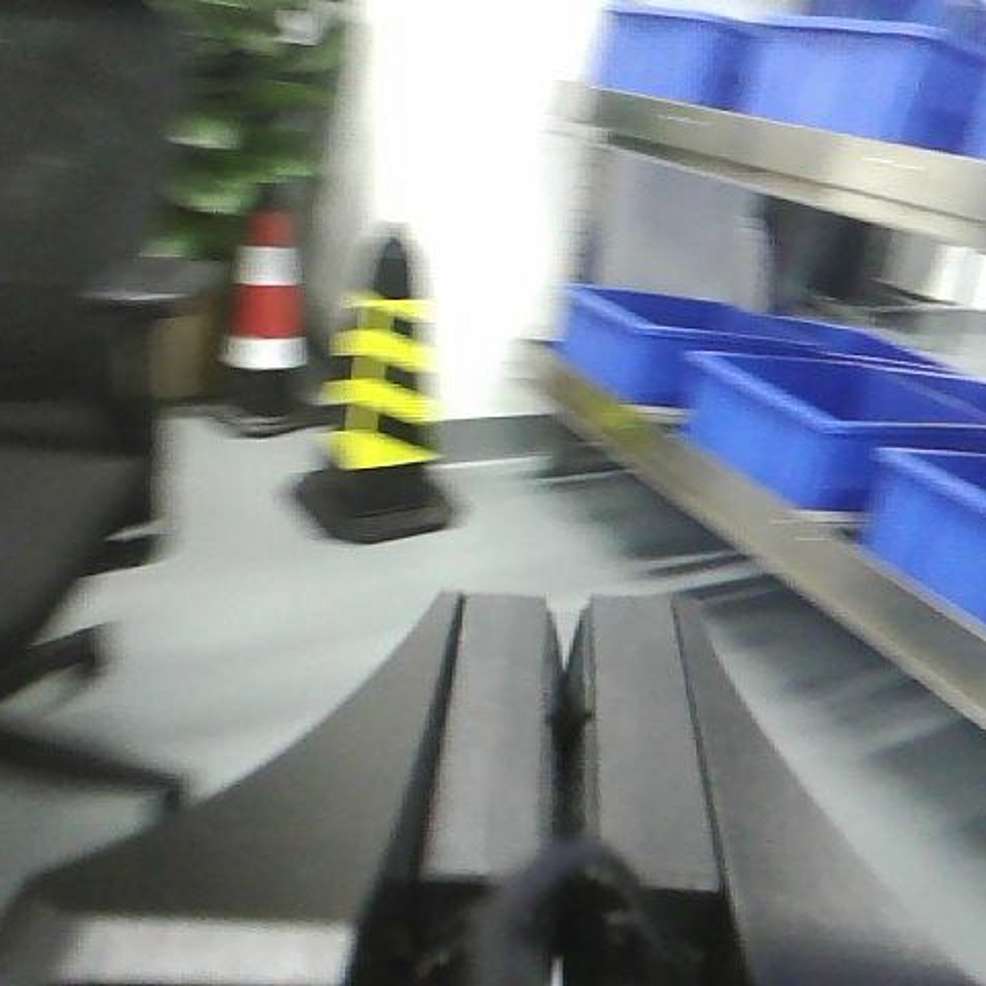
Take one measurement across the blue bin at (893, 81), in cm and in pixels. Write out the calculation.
Actual size ≈ 36.4 cm
Edge pixels: (749, 54), (973, 96)
Size in the image = sqrt((973 - 749)^2 + (96 - 54)^2) = 228 px
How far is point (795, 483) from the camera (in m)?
1.653
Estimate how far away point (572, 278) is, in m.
2.290
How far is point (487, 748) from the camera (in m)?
0.090
